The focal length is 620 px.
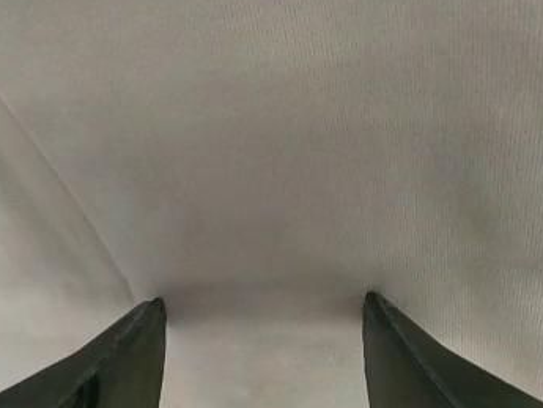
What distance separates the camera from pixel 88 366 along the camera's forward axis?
0.099m

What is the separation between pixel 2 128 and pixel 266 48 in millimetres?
59

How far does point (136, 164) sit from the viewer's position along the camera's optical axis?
129 mm

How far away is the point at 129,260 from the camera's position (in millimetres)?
148

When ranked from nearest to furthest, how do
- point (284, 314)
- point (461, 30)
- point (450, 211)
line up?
point (461, 30) → point (450, 211) → point (284, 314)

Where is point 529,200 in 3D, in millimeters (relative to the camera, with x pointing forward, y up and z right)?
(123, 1, 51)

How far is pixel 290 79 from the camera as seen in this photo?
0.374ft

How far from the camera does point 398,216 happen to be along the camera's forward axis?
0.131 m

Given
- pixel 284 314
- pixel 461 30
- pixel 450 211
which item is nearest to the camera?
pixel 461 30

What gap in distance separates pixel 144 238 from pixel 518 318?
8.8cm

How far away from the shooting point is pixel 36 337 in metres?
0.169

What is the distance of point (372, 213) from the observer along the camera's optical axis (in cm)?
13.1

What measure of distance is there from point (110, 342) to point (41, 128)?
1.86 inches

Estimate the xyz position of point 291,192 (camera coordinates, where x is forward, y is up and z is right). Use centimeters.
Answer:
(12.9, 0.2, 0.4)

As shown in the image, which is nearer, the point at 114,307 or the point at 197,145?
the point at 197,145

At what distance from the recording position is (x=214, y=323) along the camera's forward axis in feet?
0.516

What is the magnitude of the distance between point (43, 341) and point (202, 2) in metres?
0.108

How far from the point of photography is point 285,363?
16.5 centimetres

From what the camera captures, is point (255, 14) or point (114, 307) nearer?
point (255, 14)

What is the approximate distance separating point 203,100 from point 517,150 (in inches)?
2.36

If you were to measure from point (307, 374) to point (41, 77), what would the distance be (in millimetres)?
101

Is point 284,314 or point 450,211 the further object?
point 284,314

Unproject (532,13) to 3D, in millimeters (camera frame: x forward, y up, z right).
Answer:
(101, 31, 42)
